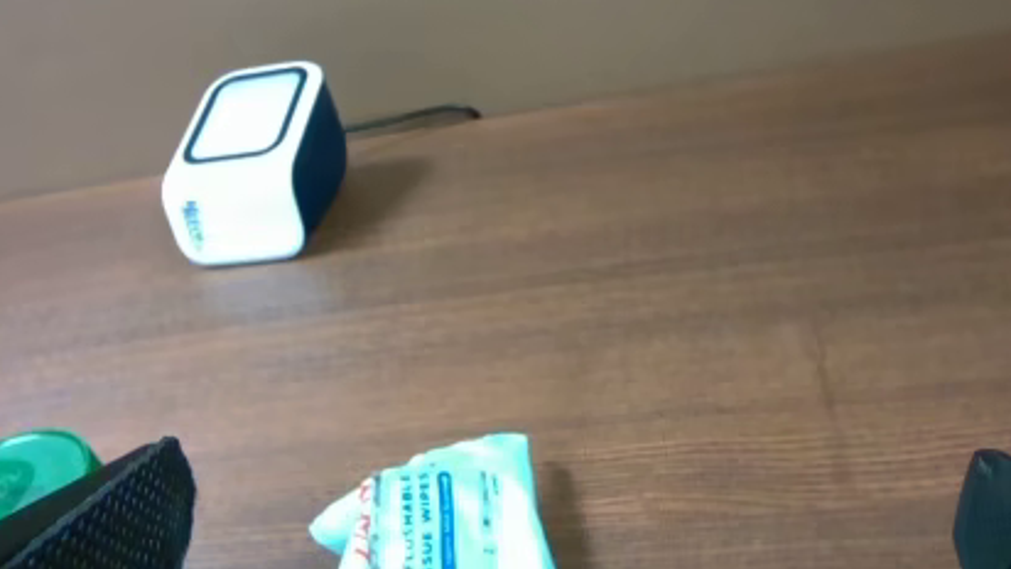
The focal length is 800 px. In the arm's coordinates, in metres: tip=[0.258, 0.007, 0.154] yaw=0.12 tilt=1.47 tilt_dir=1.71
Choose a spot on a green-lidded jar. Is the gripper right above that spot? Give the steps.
Green-lidded jar: at (28, 464)
Where the gripper would land: below the image
Error right in the image ≈ -0.188 m
Error up in the image ≈ 0.103 m
Image right, in the arm's axes = (cos(yaw), sin(yaw)) = (cos(0.12), sin(0.12)) = (0.993, 0.120)
Image up, in the arm's axes = (-sin(yaw), cos(yaw)) = (-0.120, 0.993)
Move = error right · image right + error up · image up = -0.188 · (0.993, 0.120) + 0.103 · (-0.120, 0.993) = (-0.199, 0.080) m
New position = tip + move = (0.258, 0.007) + (-0.199, 0.080) = (0.059, 0.087) m
Length of the move = √((-0.199)² + 0.080²) = 0.214 m
Lined up (within 0.02 m)? 0.214 ≥ 0.02, so no
